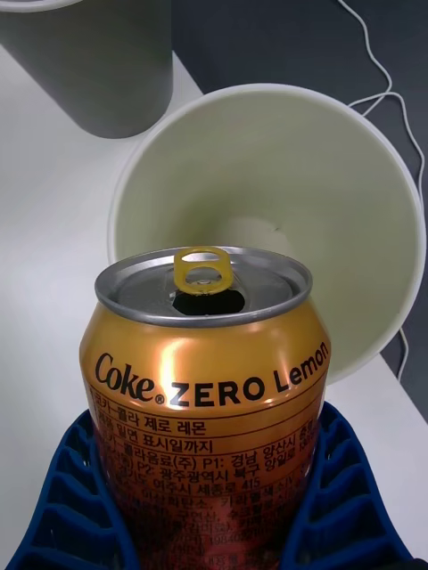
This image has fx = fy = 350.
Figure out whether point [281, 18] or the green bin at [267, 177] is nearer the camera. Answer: The green bin at [267, 177], I think.
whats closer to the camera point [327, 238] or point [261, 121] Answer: Point [261, 121], by the look of it.
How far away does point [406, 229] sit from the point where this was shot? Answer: I'd estimate 234 millimeters.
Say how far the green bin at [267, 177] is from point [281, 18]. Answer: That's roughly 1236 millimeters.
